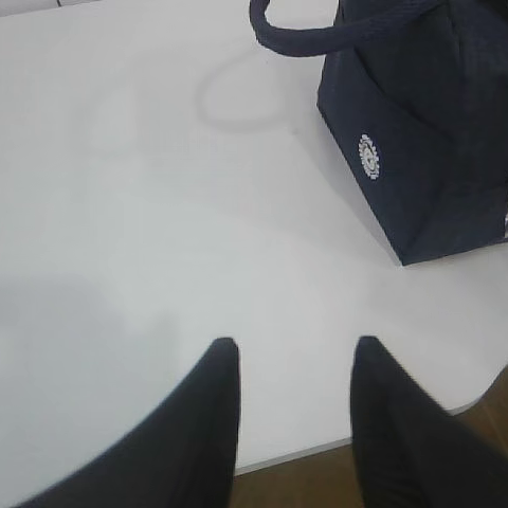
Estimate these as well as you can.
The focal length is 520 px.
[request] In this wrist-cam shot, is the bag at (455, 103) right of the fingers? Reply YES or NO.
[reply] YES
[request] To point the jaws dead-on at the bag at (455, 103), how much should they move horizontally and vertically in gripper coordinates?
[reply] You'd move 0.092 meters right and 0.037 meters up.
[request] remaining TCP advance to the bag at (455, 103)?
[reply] Something like 0.201 meters.
